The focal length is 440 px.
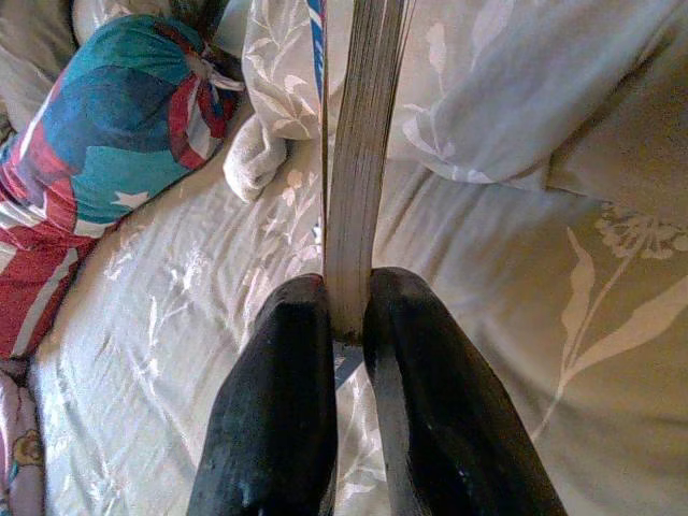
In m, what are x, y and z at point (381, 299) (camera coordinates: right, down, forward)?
(0.007, 0.008, 0.081)

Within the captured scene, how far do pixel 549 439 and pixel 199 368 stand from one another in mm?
400

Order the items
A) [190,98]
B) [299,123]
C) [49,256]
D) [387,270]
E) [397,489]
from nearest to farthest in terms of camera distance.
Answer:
1. [397,489]
2. [387,270]
3. [299,123]
4. [190,98]
5. [49,256]

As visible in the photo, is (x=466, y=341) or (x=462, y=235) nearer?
(x=466, y=341)

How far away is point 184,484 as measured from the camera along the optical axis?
18.76 inches

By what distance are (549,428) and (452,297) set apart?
107mm

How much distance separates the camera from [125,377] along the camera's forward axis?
630 millimetres

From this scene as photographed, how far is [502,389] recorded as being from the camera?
67 millimetres

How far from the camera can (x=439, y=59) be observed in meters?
0.266

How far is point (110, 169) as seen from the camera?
577 mm

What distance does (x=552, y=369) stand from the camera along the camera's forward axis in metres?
0.263

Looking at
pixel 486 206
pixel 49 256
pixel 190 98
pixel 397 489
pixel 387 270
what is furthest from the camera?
pixel 49 256

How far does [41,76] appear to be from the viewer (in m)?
0.797

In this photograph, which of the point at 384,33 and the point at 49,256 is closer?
the point at 384,33

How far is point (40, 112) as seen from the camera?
0.588 metres

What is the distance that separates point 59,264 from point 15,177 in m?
0.204

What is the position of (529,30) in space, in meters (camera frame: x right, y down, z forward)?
(0.098, -0.117, 0.220)

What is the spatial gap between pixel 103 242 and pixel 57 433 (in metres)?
0.338

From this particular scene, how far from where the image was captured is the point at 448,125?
0.888 ft

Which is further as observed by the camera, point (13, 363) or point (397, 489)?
point (13, 363)

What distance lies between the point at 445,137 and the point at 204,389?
1.299 feet

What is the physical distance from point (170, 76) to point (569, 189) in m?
0.465

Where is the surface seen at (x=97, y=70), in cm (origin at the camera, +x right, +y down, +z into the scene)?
(-28.7, -21.8, 50.1)
